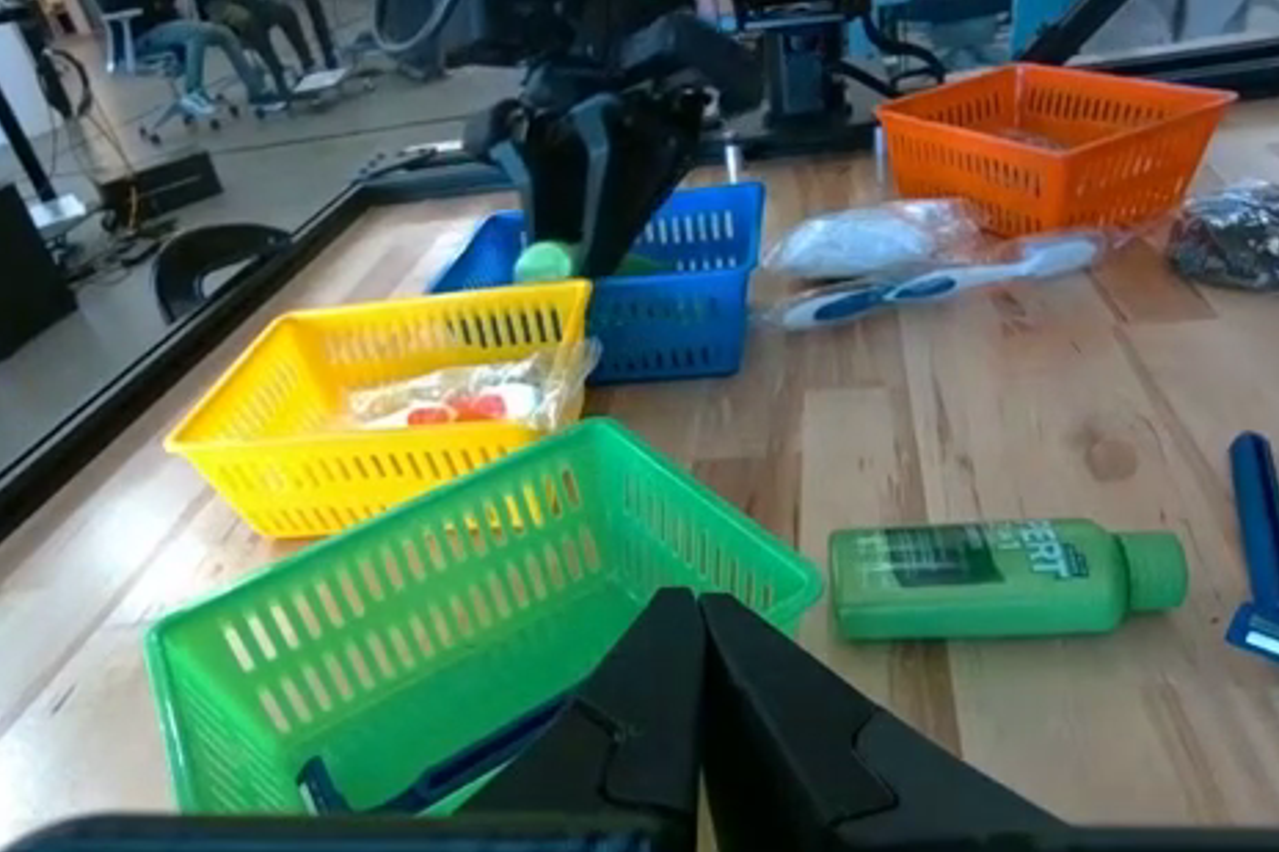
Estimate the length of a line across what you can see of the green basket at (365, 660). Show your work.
Real size ≈ 15.5 cm
Edge pixels: (166, 743), (734, 507)
Apparent size = √((734 - 166)² + (743 - 507)²) = 615 px
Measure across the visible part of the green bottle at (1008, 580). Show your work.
Real size ≈ 3.4 cm
Edge pixels: (1007, 523), (1010, 636)
Apparent size = √((1010 - 1007)² + (636 - 523)²) = 113 px
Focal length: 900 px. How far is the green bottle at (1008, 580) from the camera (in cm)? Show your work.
Depth = focal length · real size / apparent size = 900 · 3.4 / 113 = 27.1 cm
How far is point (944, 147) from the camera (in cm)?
50.2
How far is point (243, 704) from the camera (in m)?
0.267
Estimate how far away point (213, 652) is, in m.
0.259
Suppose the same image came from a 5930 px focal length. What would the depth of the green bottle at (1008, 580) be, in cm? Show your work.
Depth = focal length · real size / apparent size = 5930 · 3.4 / 113 = 178.4 cm
